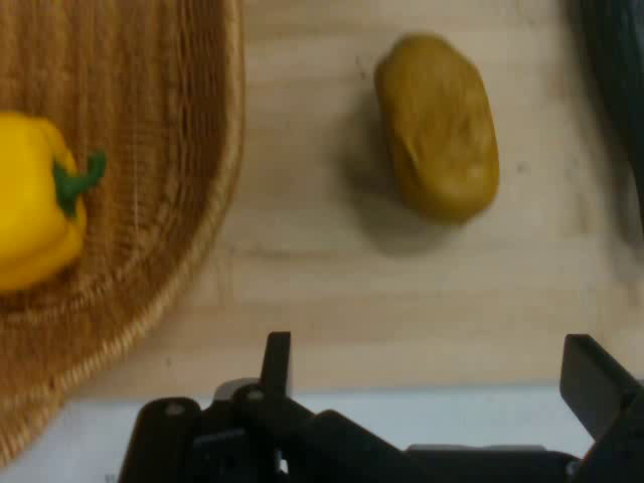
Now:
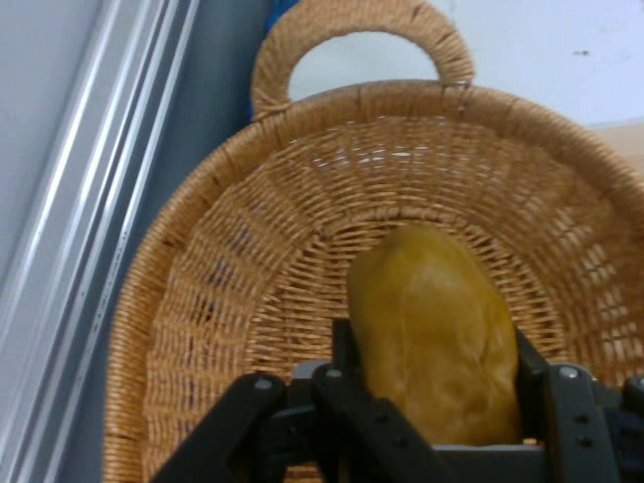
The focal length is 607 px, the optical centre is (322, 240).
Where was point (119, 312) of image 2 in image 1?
out of view
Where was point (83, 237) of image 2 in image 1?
out of view
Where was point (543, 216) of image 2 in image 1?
out of view
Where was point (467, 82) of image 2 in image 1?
out of view
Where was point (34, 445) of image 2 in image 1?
out of view
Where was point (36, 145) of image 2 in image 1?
out of view
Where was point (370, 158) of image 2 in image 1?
out of view
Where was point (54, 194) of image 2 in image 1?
out of view
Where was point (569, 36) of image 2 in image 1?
out of view
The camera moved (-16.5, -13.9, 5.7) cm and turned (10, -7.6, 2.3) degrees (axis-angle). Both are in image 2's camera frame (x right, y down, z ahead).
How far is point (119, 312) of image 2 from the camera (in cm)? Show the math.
Same point in image 1: out of view, so can't triangulate
Estimated depth ≈ 29.5 cm
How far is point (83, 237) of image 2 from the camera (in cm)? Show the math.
Same point in image 1: out of view, so can't triangulate
Estimated depth ≈ 41.9 cm
